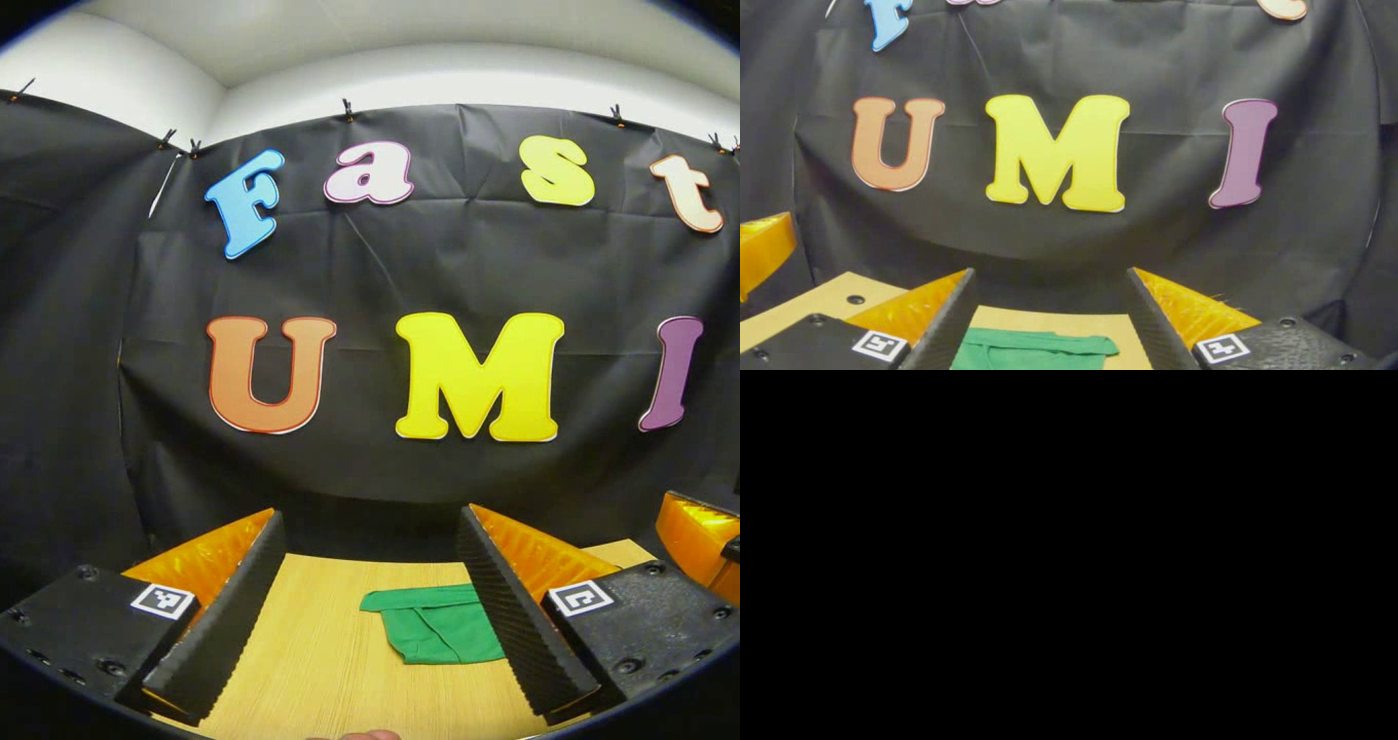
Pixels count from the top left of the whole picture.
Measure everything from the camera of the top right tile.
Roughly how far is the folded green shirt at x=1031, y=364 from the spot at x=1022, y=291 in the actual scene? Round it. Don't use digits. twenty-nine centimetres
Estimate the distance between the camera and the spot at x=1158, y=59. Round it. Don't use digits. sixty-eight centimetres
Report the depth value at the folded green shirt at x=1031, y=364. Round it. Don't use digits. fifty-three centimetres
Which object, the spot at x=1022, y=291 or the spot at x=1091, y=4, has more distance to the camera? the spot at x=1022, y=291
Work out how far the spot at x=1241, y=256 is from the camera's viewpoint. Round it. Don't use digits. seventy-two centimetres
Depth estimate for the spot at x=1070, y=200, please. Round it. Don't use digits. seventy-three centimetres
